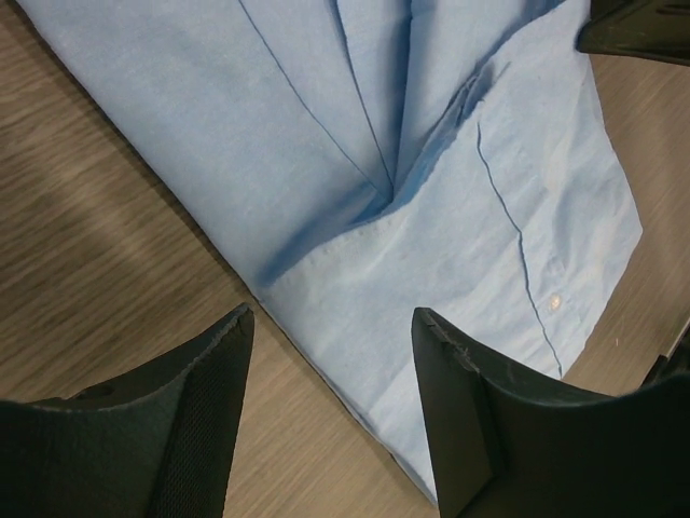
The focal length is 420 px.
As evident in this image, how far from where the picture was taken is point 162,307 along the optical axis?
154 millimetres

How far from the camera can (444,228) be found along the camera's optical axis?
21.2 centimetres

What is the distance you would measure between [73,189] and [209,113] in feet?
0.169

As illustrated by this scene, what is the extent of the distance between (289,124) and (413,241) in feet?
0.260

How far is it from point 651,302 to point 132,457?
0.508m

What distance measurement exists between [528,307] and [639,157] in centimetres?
20.5

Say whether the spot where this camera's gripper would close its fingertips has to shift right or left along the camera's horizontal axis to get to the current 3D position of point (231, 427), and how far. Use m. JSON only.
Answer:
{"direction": "left", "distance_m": 0.029}

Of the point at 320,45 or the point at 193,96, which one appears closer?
the point at 193,96

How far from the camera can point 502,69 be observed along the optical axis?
0.209m

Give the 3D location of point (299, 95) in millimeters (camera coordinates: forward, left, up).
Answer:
(168, 19, 66)

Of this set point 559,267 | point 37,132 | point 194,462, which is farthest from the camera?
point 559,267

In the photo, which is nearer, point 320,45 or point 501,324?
point 320,45

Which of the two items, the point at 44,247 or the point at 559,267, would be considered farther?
the point at 559,267

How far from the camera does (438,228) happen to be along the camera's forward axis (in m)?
0.210

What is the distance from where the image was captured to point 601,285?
1.050 ft

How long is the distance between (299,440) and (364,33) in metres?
0.185

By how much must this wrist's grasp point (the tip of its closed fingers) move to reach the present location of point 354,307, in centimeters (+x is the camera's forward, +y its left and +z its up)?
(4.3, -0.7, -0.2)

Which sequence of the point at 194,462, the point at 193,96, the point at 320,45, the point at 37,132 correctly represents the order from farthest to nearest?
the point at 320,45 → the point at 193,96 → the point at 37,132 → the point at 194,462

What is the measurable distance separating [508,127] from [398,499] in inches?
8.65

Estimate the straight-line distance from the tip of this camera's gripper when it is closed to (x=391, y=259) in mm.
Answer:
59

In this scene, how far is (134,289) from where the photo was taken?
0.147 m

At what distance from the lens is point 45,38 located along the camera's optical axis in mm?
122

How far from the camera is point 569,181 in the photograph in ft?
0.877

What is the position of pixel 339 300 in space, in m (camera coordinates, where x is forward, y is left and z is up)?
(0.187, 0.003, -0.017)

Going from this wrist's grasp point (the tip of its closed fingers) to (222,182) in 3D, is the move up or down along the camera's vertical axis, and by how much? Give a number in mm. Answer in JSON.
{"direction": "up", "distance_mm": 47}

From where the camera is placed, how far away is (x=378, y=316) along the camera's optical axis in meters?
0.202

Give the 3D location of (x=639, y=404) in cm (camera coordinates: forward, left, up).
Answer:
(4.2, -3.0, -1.4)
